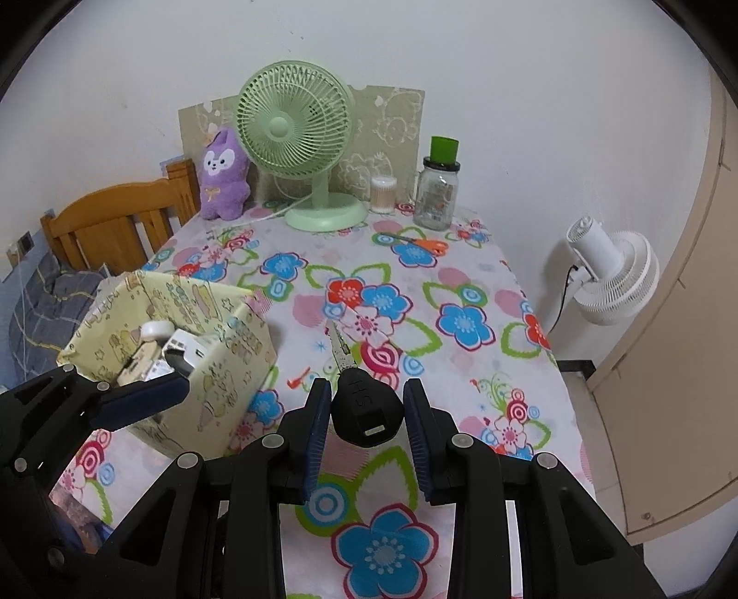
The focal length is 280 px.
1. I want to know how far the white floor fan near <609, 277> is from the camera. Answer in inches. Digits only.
19.9
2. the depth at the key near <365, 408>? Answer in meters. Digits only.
0.114
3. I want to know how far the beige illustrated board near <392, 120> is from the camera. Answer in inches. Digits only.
20.2
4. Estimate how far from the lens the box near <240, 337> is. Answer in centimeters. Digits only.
22.4
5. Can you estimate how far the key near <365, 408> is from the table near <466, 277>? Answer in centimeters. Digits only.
37.1
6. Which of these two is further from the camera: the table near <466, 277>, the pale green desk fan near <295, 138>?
table
